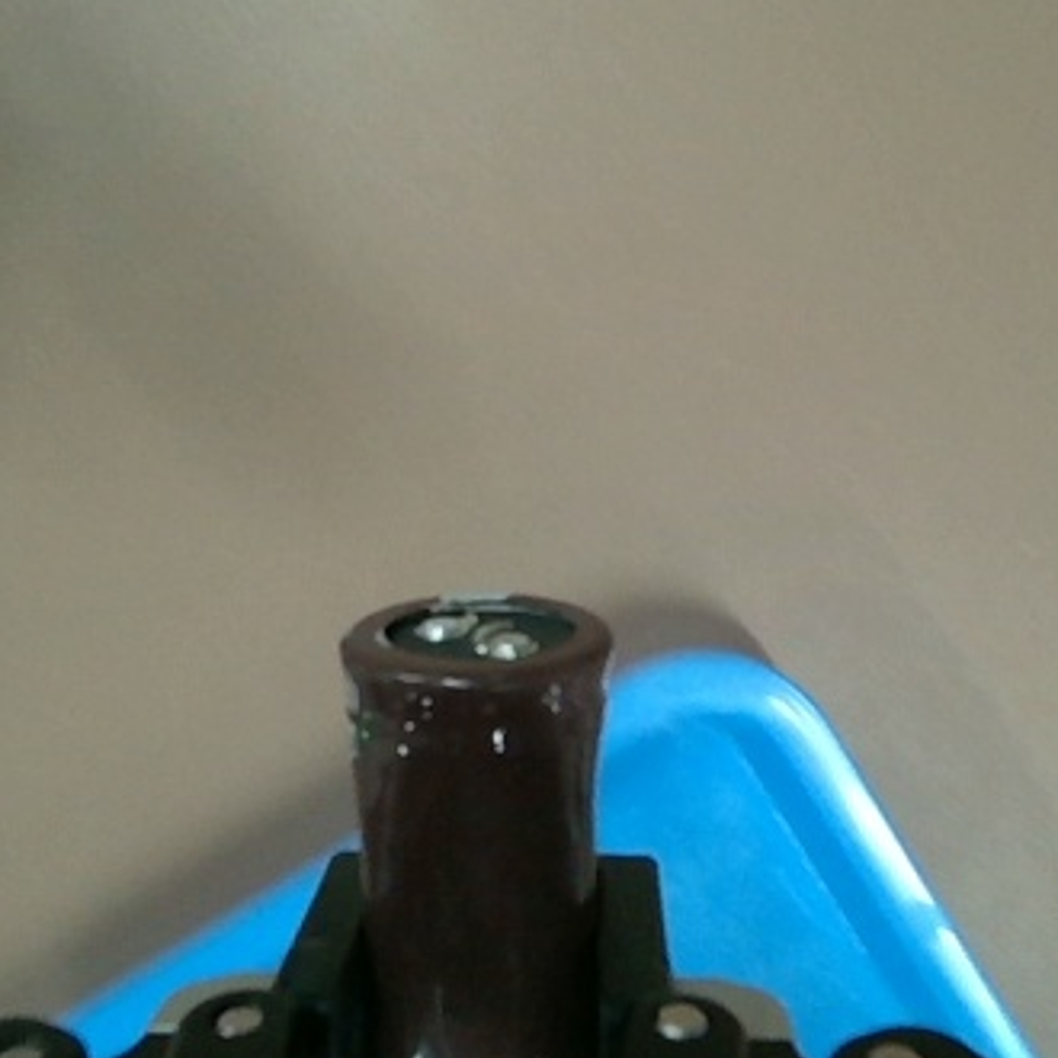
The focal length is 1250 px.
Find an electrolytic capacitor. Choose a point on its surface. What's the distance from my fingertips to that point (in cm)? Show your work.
Where the fingertips would meet: pixel (490, 971), depth ≈ 16.4 cm
Electrolytic capacitor: pixel (479, 889), depth ≈ 13.0 cm
Ahead = object depth - fingertip depth = 13.0 - 16.4 = -3.4 cm
Right of the fingertips ≈ 0.1 cm
Down from the fingertips ≈ -2.2 cm
Straight-line distance = √(ahead² + right² + down²) = √((-3.4)² + 0.1² + (-2.2)²) = 4.1 cm
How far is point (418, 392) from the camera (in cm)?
33.7
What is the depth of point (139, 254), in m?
0.332
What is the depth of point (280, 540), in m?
0.340
